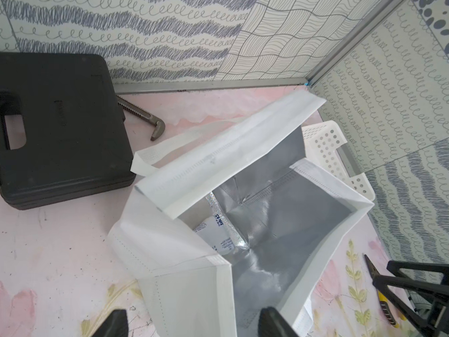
What is the distance between the camera and the black case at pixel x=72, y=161?
Answer:
338 mm.
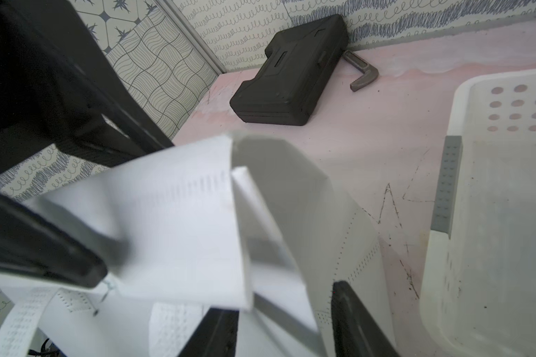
What is the distance between the camera and the white basket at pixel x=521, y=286?
Answer:
187 mm.
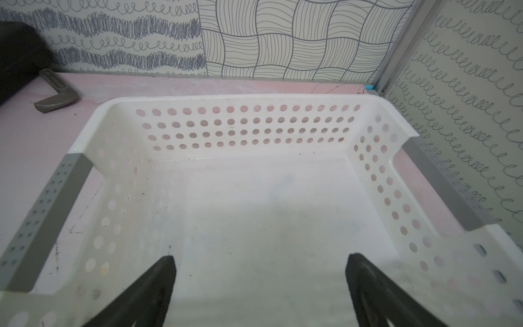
What is the distance between the camera and the white basket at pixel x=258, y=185?
Answer:
225 mm.
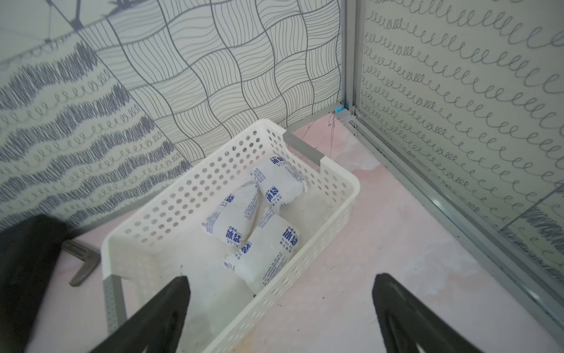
What is the distance between the camera and the white basket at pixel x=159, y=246?
Answer:
336 mm.
